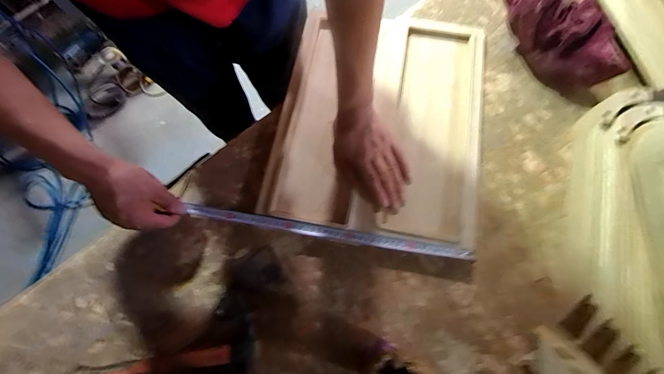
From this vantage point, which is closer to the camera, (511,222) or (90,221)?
(511,222)

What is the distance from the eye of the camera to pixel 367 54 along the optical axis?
15.37 inches

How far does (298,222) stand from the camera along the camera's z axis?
1.510 ft

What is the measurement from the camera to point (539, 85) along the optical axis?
547mm

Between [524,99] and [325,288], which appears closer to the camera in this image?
[325,288]

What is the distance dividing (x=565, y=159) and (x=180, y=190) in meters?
0.688

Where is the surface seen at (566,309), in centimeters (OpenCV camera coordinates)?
(34.9, 18.3, 41.9)

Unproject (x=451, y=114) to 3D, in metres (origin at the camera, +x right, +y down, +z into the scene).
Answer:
(0.224, -0.136, 0.527)

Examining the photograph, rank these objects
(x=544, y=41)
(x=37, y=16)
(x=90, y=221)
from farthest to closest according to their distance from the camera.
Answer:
(x=90, y=221), (x=37, y=16), (x=544, y=41)

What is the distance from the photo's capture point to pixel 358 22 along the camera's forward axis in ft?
1.181

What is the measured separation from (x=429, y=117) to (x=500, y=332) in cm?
37.3

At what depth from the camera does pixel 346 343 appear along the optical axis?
0.416m

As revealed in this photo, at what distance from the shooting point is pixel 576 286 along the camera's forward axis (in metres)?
0.423

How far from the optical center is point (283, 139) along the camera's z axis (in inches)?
20.18

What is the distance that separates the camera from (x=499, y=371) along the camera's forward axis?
0.407m

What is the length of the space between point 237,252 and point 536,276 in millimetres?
481

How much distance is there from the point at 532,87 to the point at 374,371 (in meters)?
0.577

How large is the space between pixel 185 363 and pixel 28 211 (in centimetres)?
180.5

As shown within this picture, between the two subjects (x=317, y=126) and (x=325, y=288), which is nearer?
(x=325, y=288)

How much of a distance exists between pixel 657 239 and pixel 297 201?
0.533 m

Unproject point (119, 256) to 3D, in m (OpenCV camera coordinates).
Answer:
(-0.354, 0.116, 0.467)

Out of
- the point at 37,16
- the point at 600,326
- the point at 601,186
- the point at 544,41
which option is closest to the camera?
the point at 600,326

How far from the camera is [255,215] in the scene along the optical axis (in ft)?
1.528
